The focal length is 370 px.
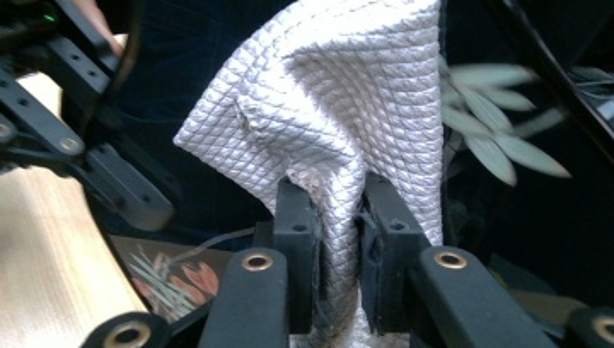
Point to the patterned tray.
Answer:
[529,226]

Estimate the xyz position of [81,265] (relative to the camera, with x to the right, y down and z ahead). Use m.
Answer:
(-0.162, 0.065, 0.261)

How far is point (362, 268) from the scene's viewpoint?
8.9 centimetres

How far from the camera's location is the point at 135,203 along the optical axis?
0.155m

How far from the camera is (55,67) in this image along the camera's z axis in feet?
0.546

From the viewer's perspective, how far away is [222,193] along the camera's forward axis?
0.465 ft

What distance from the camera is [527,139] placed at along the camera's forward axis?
0.304 ft

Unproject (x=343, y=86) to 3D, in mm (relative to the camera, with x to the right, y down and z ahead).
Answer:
(8, -20, 84)

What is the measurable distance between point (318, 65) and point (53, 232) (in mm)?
281

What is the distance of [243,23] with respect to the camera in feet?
0.361

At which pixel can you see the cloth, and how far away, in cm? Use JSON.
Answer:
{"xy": [341, 98], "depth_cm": 8.6}

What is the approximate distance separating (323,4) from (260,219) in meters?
0.085

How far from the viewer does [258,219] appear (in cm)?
14.3

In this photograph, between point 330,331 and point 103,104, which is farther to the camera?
point 103,104

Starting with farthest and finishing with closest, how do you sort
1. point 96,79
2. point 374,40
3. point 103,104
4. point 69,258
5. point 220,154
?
1. point 69,258
2. point 96,79
3. point 103,104
4. point 220,154
5. point 374,40

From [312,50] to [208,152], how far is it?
3.7cm

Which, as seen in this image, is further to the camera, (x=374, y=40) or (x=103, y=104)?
(x=103, y=104)

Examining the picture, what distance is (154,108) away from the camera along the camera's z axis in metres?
0.136

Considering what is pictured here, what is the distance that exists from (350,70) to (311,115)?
0.043 feet
